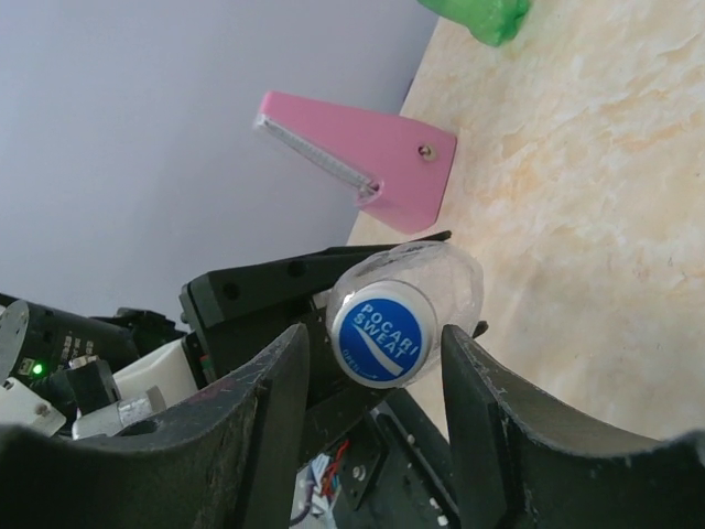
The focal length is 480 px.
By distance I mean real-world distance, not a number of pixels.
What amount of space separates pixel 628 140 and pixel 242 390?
0.30 meters

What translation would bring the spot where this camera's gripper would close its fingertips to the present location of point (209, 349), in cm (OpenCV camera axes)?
(-6.6, 1.4, 5.2)

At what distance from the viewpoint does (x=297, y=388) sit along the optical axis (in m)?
0.12

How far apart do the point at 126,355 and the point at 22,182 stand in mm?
546

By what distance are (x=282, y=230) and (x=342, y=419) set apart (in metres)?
0.57

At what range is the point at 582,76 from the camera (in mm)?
354

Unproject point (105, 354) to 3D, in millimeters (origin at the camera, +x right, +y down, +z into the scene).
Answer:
(-119, 43, 238)

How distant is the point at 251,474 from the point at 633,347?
0.23 m

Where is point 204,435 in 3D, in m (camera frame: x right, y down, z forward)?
(-0.021, 0.024, 0.068)

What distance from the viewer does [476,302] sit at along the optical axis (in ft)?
0.67

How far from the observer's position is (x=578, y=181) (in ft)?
1.06

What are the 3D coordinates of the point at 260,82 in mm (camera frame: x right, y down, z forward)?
(-133, -267, 710)

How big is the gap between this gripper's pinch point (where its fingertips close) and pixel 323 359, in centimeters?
10.2

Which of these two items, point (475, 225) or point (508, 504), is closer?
point (508, 504)

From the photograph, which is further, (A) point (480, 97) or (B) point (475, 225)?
(A) point (480, 97)

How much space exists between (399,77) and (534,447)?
2.541ft

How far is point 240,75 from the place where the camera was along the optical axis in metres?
0.70

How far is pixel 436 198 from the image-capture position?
1.623 ft

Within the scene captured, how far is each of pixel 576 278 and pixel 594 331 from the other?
0.04 m

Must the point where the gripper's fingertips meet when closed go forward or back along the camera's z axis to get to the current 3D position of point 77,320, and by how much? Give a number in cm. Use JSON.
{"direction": "forward", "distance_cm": 8.9}

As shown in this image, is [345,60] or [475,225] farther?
[345,60]

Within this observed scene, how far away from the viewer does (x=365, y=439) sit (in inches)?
18.04

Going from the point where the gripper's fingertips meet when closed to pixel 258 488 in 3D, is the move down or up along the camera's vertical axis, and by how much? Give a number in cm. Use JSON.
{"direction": "down", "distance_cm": 1.8}

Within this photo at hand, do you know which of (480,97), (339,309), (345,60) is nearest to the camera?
(339,309)

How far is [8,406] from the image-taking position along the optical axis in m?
0.15

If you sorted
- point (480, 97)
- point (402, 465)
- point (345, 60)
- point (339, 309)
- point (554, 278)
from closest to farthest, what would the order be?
1. point (339, 309)
2. point (554, 278)
3. point (402, 465)
4. point (480, 97)
5. point (345, 60)

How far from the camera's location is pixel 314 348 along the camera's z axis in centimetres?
24.0
